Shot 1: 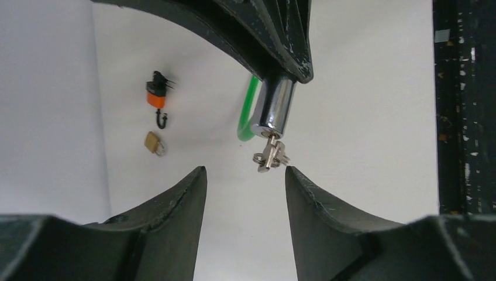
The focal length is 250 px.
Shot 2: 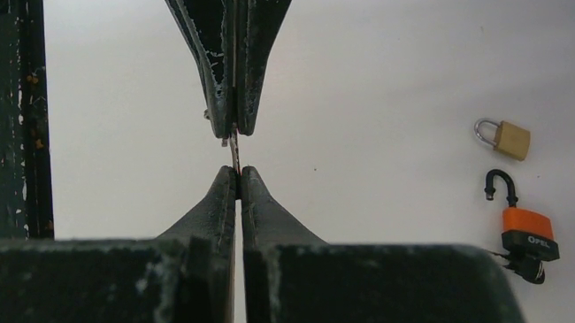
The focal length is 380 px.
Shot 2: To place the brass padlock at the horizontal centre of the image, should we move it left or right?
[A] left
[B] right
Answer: [A]
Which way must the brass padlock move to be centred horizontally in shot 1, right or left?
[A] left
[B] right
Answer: [B]
